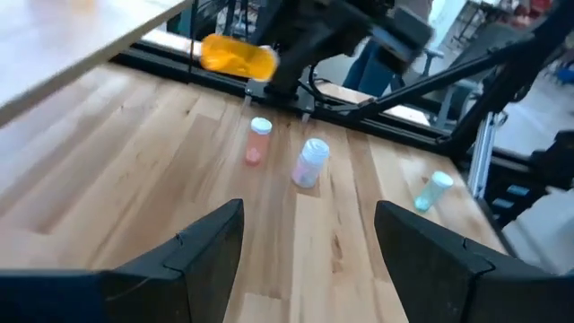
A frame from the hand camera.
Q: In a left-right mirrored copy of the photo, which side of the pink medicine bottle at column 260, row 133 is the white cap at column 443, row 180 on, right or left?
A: left
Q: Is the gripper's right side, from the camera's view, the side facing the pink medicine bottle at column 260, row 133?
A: no
